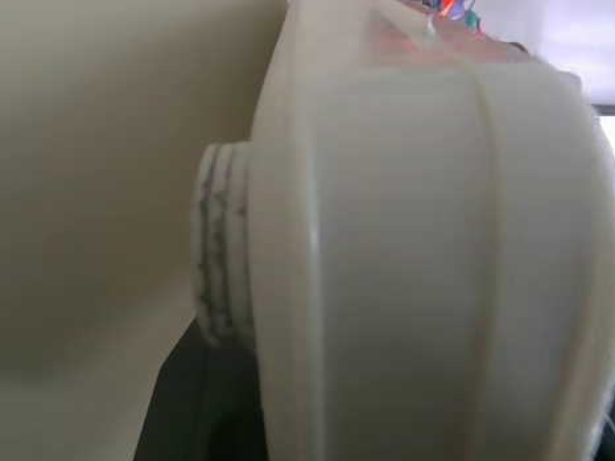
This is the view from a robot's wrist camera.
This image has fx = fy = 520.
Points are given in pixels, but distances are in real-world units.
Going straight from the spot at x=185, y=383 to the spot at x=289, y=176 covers 3 centimeters.
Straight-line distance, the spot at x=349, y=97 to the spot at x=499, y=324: 3 centimeters.
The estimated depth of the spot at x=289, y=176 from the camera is 6 centimeters.
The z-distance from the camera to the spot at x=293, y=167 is 6 centimeters.
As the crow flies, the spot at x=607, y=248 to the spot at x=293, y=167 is 4 centimeters.
